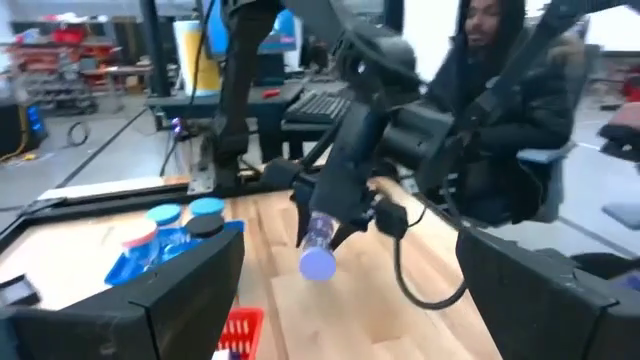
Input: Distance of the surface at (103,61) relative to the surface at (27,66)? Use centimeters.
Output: 84.0 centimeters
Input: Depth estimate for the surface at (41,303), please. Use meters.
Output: 0.410 meters
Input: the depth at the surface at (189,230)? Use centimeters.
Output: 37.1 centimeters
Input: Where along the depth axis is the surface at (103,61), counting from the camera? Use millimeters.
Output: 4509 millimeters
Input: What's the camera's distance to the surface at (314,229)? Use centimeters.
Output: 43.0 centimeters
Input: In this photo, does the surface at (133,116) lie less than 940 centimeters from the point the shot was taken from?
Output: yes
